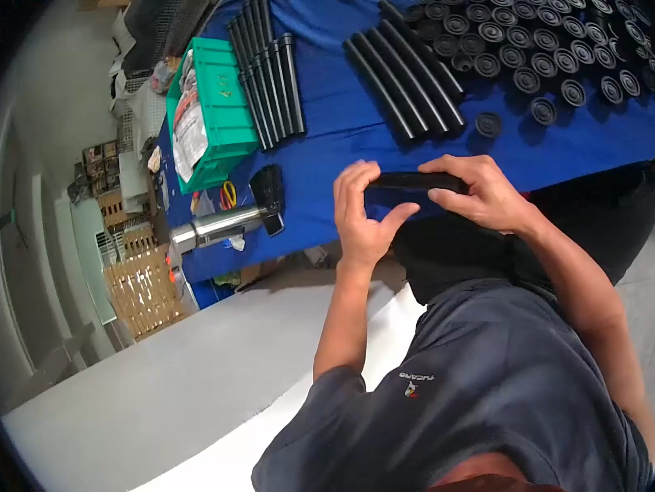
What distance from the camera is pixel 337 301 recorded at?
374mm

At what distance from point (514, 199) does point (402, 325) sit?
0.65 meters

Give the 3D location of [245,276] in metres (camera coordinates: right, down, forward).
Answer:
(-0.466, 0.170, 1.366)

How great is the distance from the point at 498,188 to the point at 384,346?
63.9cm

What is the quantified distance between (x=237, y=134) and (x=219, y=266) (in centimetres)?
58.1

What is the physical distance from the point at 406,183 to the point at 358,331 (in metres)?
0.24

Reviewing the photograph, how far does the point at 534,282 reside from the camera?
310 millimetres

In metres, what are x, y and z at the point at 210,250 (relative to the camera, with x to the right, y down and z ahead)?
(-0.482, 0.017, 0.949)

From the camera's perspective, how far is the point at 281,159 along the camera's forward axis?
1.759 ft

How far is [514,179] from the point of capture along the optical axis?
0.25 metres

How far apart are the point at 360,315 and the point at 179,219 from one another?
4.180ft

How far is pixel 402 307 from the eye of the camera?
82.6 centimetres

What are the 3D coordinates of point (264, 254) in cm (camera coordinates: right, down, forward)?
(-18.2, 2.4, 70.3)

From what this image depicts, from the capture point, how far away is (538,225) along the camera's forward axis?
216mm

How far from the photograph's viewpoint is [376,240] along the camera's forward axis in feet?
1.04

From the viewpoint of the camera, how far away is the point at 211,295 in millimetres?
1458

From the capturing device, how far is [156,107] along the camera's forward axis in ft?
7.34
